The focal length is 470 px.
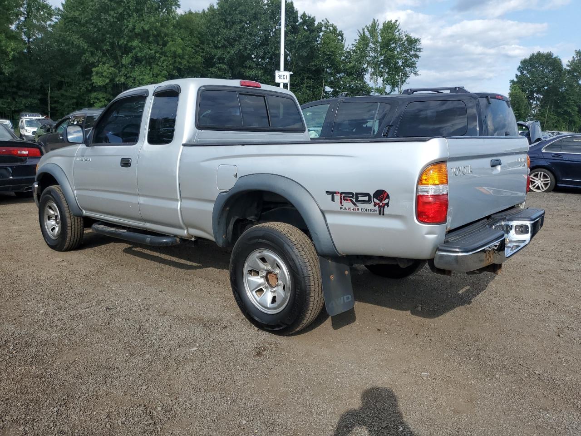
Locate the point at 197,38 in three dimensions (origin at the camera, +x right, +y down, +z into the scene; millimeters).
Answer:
(-9013, -17388, 45531)

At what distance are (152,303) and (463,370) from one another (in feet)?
8.83

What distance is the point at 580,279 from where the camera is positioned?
5191 millimetres

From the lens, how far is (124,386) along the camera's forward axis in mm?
2928

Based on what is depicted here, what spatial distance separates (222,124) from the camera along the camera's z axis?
4.59 meters

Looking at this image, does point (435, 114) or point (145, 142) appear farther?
point (435, 114)

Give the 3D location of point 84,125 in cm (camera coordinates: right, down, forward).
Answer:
(-242, -109, 551)

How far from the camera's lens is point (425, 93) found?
773 cm

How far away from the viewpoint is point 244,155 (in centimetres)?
369

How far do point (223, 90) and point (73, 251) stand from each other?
301cm

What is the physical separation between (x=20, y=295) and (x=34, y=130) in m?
26.2

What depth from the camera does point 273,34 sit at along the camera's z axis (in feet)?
144

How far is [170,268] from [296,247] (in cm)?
249

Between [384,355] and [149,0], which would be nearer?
[384,355]

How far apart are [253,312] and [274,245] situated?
0.62 metres

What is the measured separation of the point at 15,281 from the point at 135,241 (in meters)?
1.32

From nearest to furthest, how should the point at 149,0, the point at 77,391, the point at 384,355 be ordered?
the point at 77,391, the point at 384,355, the point at 149,0

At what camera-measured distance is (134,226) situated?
4941mm

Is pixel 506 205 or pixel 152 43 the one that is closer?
pixel 506 205

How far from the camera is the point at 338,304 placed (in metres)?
3.29

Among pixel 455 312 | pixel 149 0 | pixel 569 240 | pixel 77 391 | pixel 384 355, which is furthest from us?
pixel 149 0

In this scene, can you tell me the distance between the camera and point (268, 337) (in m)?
3.64

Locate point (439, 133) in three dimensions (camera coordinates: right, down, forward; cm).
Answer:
(223, -126, 700)
